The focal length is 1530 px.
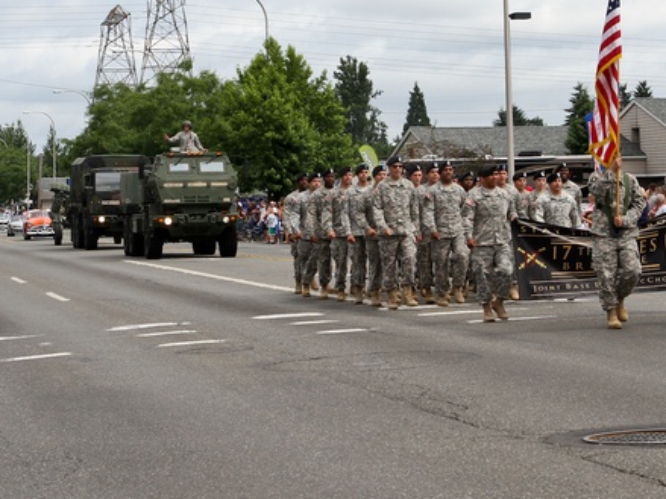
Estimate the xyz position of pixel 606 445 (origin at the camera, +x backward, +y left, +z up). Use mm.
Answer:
(-8355, -1506, -1081)

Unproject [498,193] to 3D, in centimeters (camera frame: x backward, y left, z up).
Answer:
(-1729, -188, 64)

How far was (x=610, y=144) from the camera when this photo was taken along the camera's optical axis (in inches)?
650

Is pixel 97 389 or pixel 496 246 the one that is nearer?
pixel 97 389

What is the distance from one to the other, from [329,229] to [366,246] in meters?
0.84

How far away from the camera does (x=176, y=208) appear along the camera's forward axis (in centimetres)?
4001

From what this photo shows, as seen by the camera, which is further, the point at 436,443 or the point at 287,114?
the point at 287,114

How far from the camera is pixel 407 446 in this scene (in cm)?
867

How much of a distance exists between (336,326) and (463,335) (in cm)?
225

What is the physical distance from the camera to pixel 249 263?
36.5 m

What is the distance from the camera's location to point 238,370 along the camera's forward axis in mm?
12988

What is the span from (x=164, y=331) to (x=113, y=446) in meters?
8.46

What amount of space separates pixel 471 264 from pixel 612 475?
42.6ft

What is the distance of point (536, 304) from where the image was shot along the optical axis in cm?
1972

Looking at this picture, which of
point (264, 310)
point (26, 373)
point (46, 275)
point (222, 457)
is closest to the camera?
point (222, 457)

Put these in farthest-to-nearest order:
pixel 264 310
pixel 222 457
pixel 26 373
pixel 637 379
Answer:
1. pixel 264 310
2. pixel 26 373
3. pixel 637 379
4. pixel 222 457

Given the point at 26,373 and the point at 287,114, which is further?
the point at 287,114

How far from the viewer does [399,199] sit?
19815 millimetres

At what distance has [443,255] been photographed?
19699mm

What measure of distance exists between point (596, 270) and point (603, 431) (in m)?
6.77

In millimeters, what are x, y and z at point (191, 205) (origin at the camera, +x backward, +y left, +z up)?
(-40168, 3660, 1147)

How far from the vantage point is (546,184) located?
65.4ft

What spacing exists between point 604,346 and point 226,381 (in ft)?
11.6
